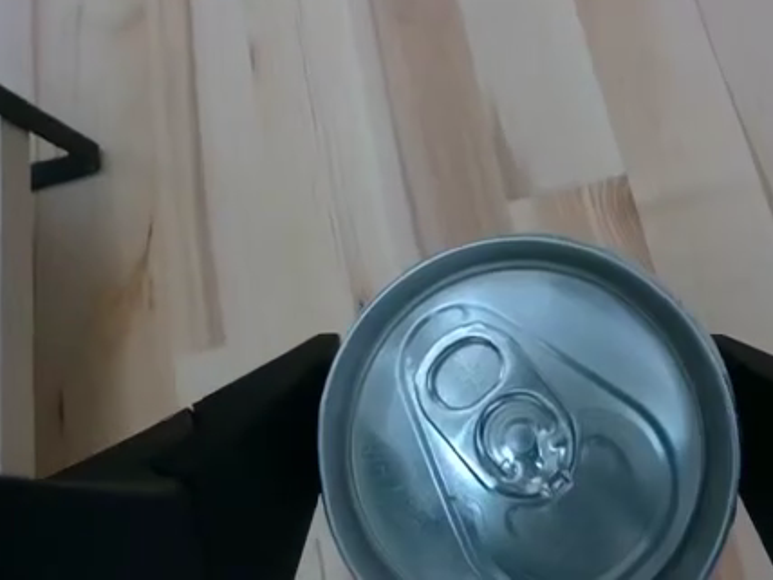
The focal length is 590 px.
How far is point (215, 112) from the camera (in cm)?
23.5
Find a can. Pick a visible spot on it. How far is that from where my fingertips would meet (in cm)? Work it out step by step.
Where the fingertips would meet: at (522, 363), depth ~ 11.0 cm
Can: at (528, 438), depth ~ 8.2 cm
Forward = object depth - fingertip depth = 8.2 - 11.0 = -2.8 cm
Right of the fingertips ~ -0.2 cm
Down from the fingertips ~ 0.6 cm
Total distance = sqrt(forward**2 + right**2 + down**2) = sqrt((-2.8)**2 + (-0.2)**2 + 0.6**2) = 2.9 cm
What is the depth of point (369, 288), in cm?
20.9
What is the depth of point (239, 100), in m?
0.23
